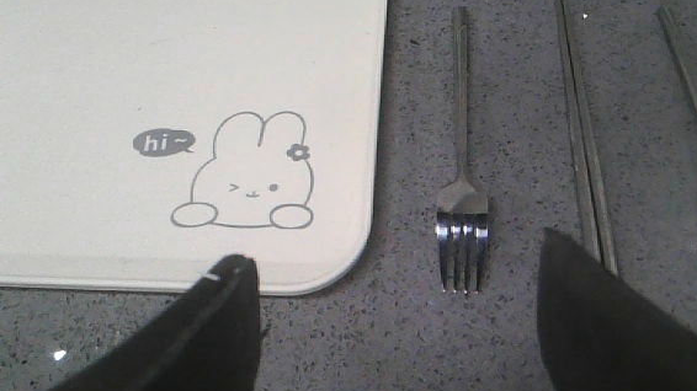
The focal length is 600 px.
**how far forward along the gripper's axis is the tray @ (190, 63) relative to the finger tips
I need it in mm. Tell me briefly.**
242 millimetres from the fingertips.

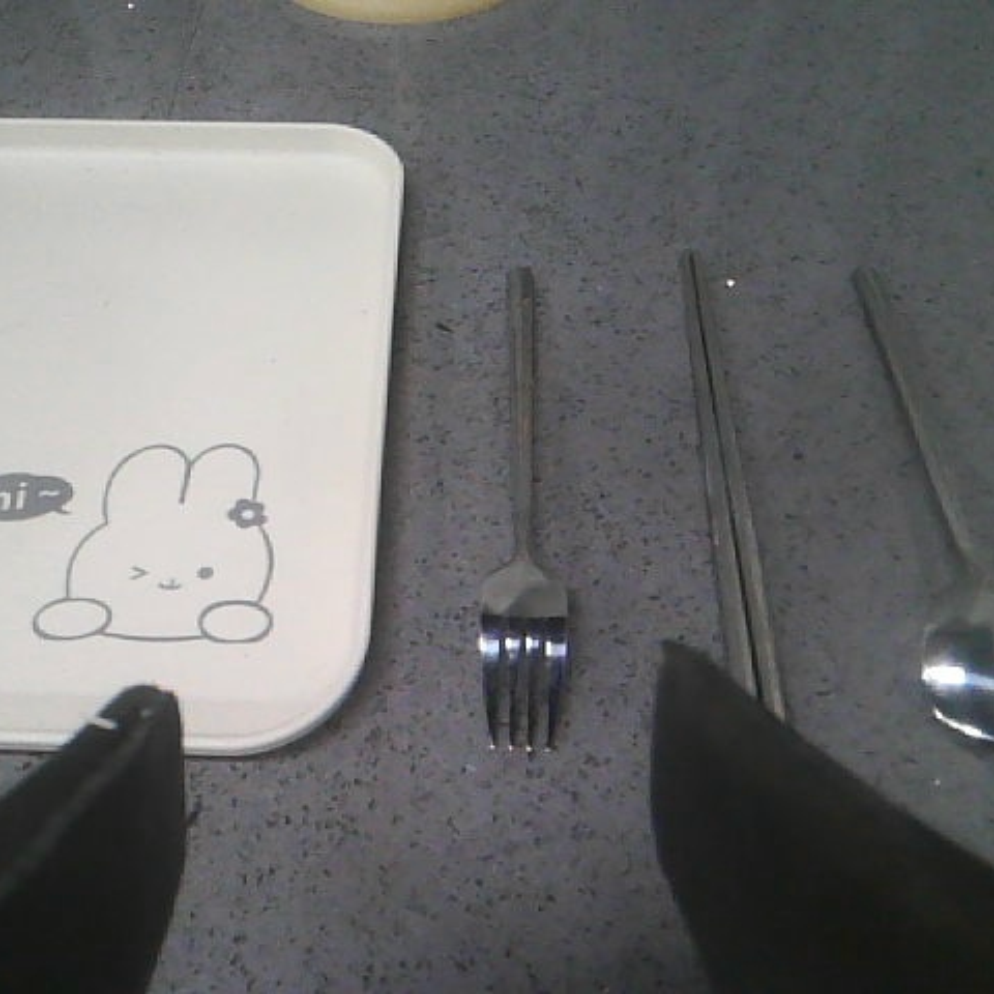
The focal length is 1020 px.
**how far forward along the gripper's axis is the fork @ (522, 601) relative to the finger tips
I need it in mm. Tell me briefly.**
153 millimetres from the fingertips.

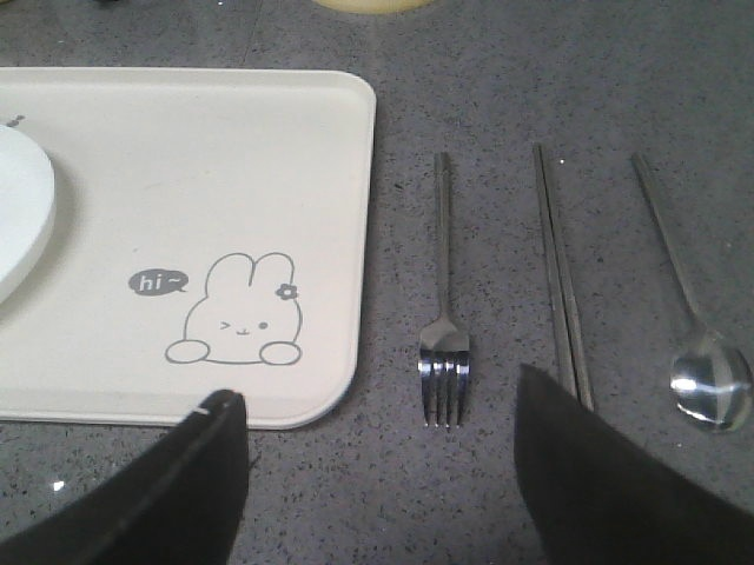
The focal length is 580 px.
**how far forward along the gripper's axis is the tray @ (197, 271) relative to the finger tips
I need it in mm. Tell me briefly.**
200 millimetres from the fingertips.

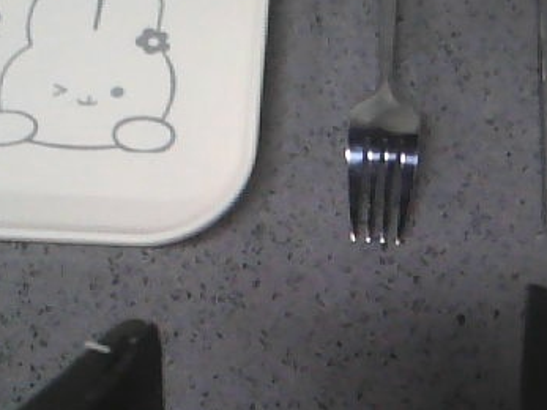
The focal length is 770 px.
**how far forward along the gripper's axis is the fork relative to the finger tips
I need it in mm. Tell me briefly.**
143 millimetres from the fingertips.

